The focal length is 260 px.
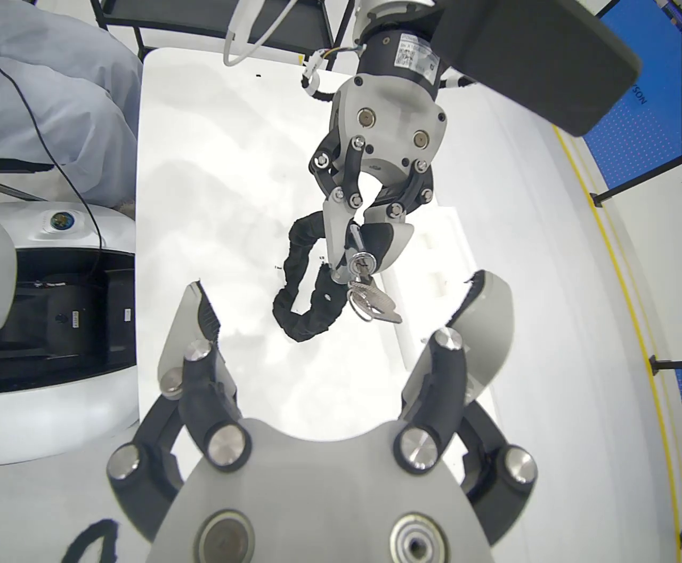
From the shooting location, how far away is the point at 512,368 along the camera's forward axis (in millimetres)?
1320

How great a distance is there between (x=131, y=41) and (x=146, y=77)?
3.910 feet

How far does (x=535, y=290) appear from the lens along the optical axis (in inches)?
61.44

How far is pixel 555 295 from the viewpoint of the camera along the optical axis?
5.312 ft

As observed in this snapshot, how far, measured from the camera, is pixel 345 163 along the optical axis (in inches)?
6.34

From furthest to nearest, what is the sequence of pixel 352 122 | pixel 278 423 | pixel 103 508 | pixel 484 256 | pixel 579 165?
pixel 579 165 → pixel 484 256 → pixel 103 508 → pixel 278 423 → pixel 352 122

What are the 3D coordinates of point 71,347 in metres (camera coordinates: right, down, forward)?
(-0.634, 0.192, 0.578)

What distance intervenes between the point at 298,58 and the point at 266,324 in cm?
164.1

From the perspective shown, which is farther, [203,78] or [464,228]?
[464,228]

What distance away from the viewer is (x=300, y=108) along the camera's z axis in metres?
0.546

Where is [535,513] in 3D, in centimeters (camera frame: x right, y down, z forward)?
(105.2, 124.7, 111.8)

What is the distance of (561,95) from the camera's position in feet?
0.268

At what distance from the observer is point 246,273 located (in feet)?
1.377

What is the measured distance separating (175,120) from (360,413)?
61.4 cm

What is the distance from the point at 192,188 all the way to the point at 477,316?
0.472 metres

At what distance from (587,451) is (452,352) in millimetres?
2262

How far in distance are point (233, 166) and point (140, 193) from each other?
158 mm

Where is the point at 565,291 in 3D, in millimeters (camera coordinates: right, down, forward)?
(1651, 157, 1668)

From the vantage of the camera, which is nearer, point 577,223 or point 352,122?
point 352,122

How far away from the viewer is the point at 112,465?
0.061 metres

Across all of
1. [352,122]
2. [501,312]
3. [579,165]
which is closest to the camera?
[501,312]

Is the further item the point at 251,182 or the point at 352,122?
the point at 251,182

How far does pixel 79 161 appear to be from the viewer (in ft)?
1.707
